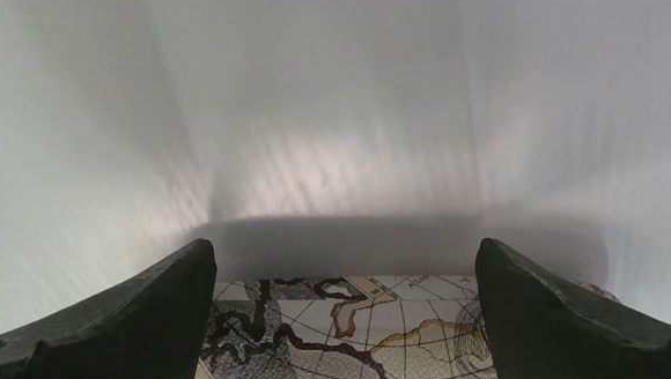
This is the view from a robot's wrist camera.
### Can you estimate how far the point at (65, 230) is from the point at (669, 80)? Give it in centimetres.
17.9

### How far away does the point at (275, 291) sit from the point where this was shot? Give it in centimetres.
15.1

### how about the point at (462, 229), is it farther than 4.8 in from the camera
Yes.

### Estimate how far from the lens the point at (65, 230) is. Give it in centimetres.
15.7

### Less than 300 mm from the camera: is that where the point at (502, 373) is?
Yes.

